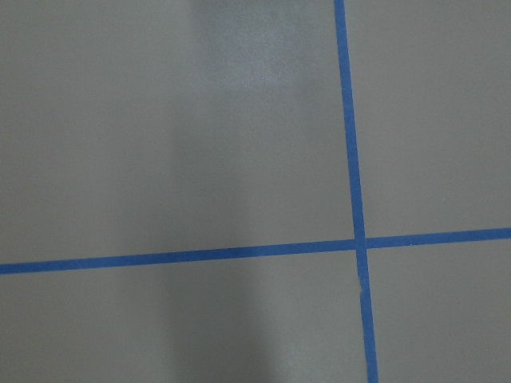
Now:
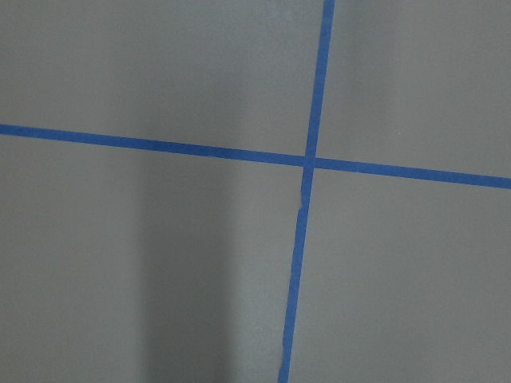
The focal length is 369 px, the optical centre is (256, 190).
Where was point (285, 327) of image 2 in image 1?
out of view
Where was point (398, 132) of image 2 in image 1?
[443, 198]
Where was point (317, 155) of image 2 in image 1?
[367, 236]
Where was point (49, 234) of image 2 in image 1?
[105, 368]
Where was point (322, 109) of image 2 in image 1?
[362, 189]
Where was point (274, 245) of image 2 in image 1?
[342, 337]
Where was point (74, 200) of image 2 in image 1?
[128, 326]
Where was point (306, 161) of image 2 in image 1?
[357, 243]
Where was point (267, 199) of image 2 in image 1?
[326, 290]
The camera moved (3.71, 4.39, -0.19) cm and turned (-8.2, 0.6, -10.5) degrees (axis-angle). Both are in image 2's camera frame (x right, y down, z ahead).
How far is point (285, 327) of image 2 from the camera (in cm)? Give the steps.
Match in image 1: out of view, so can't triangulate
Estimated depth ≈ 36.5 cm
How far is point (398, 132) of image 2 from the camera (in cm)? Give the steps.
Match in image 1: (443, 198)
Lens distortion: small
With the camera's turn undone = (443, 198) rotated by (8.2, -0.6, 10.5) degrees = (439, 179)
Disparity in y = 179 - 132 = 47 px
Pixels from centre = 179 - 190 = -11 px
Depth = (focal length · move down - pixels from centre · move ahead) / disparity = (369 · 4.39 - (-11) · (-0.19)) / 47 = (1619.91 - 2.09) / 47 = 1617.82 / 47 = 34.4 cm
